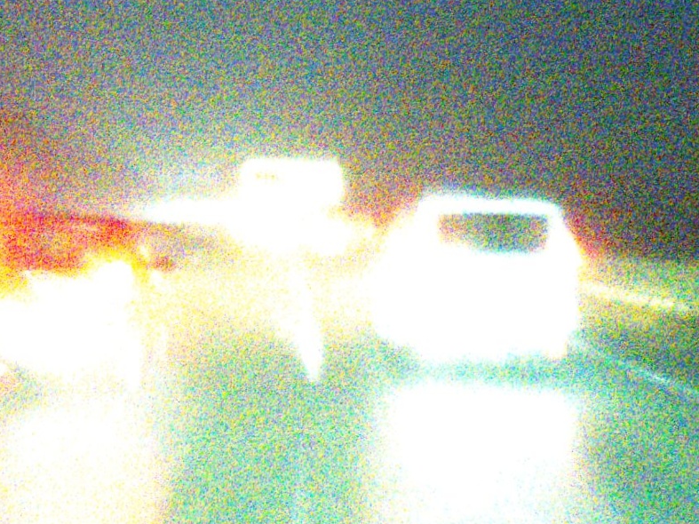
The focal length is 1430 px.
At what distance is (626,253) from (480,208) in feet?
4.64

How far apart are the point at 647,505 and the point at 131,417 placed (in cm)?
423

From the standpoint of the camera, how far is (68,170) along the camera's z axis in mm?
10745

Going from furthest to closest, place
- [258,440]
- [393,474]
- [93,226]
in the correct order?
[93,226] > [258,440] > [393,474]

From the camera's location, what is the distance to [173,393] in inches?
506

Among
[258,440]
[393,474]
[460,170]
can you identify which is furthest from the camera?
[460,170]

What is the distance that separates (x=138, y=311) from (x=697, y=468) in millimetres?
4175

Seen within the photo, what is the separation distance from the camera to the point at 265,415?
447 inches

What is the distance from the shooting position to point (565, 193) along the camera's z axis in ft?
44.3

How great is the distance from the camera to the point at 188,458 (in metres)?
9.33

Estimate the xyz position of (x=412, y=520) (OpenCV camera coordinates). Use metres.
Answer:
(0.33, 1.29, 7.63)

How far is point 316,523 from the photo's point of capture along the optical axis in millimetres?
7506

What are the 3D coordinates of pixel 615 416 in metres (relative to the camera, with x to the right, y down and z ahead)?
(2.27, 1.25, 12.43)

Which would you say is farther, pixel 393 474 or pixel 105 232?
pixel 105 232

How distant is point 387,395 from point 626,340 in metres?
2.26

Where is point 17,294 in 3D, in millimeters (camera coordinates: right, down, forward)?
(-2444, 228, 10473)

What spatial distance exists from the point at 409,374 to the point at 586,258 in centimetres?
196

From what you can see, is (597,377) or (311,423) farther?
(597,377)

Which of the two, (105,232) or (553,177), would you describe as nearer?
(105,232)

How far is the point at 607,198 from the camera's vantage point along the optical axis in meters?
13.4

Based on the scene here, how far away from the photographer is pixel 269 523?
7419mm

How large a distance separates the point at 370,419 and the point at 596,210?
133 inches

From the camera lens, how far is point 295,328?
813 inches
